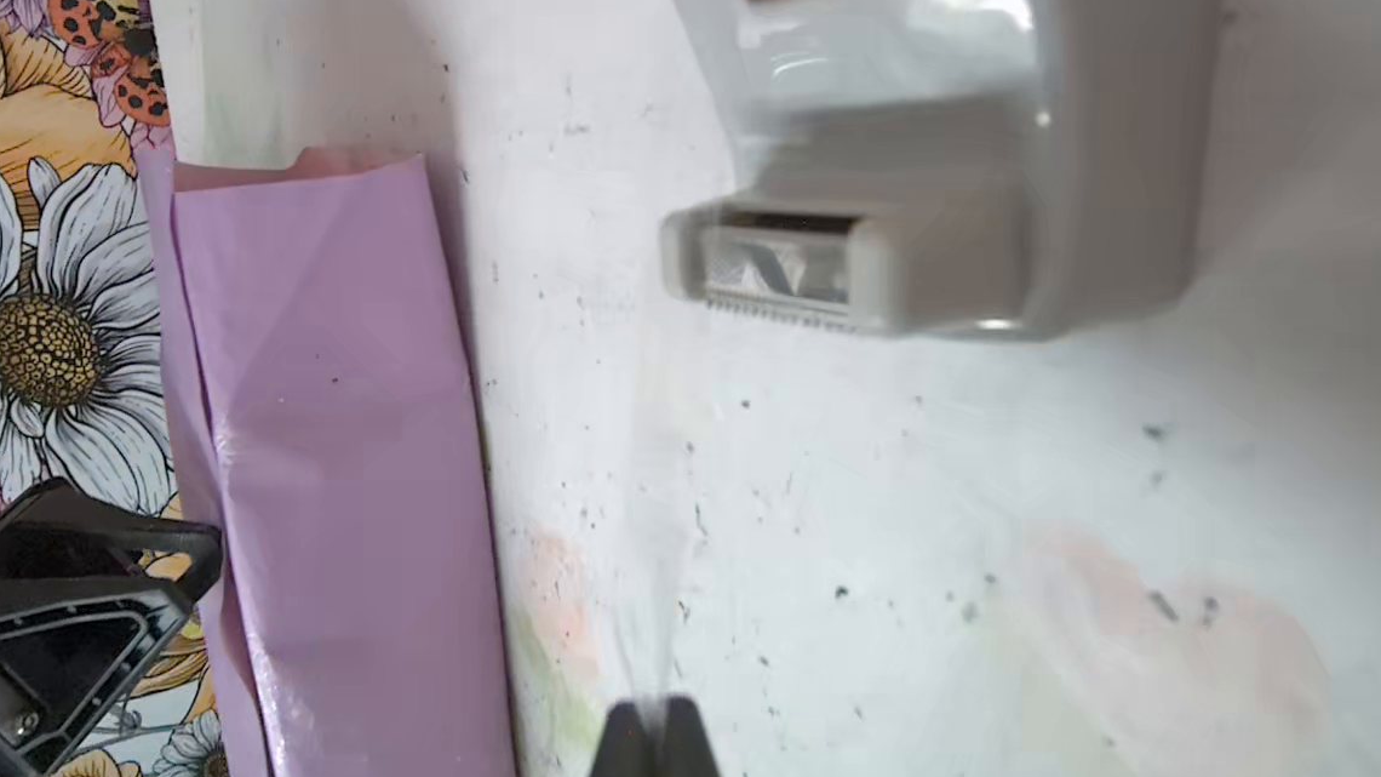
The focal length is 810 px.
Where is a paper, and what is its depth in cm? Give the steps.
Pixel: (330, 453)
Opposite edges: (226, 571), (493, 536)
Span in the image = √((493 - 226)² + (571 - 536)²) = 269 px
Real span ≈ 8.0 cm
Depth = focal length · real span / span in the image = 810 · 8.0 / 269 = 24.1 cm
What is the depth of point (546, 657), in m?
0.262
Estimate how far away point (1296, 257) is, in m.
0.086
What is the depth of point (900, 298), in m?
0.076
